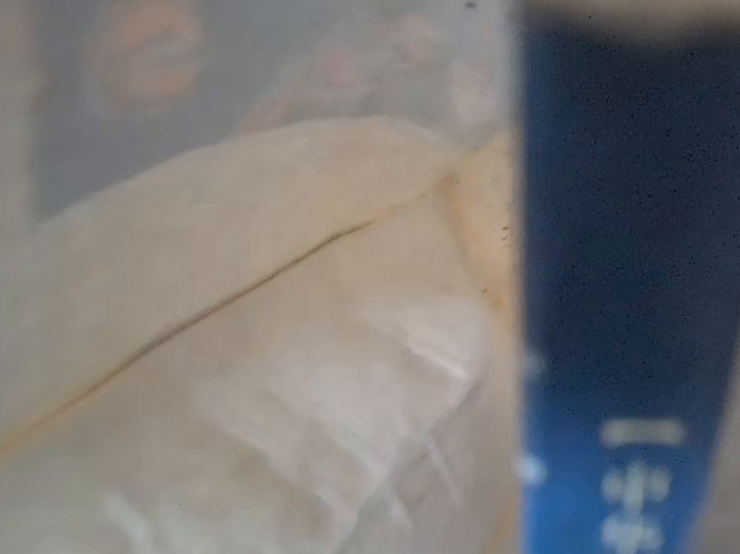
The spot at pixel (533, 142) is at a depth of 1.5 in.
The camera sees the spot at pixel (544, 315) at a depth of 1.6 in.
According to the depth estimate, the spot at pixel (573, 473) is 1.6 in from the camera.
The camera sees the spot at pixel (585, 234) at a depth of 1.5 in.
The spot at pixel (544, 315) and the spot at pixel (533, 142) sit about 0.4 in from each other.
